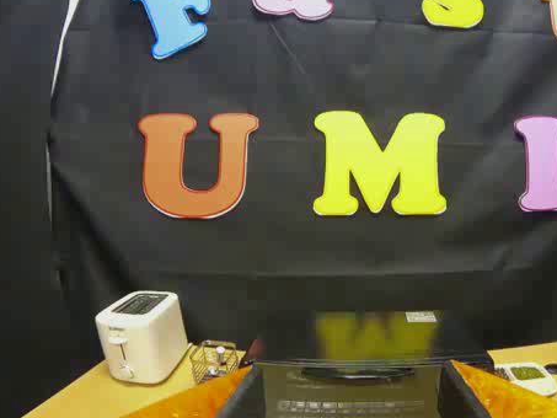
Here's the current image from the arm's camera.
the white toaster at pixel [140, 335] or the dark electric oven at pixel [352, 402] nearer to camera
dark electric oven
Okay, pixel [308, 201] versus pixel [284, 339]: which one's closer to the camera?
pixel [284, 339]
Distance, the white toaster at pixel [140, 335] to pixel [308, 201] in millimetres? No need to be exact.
510
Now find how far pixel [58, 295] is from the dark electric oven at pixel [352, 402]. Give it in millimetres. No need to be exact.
853
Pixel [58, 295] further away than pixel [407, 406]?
Yes.
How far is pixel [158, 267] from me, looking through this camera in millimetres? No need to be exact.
943
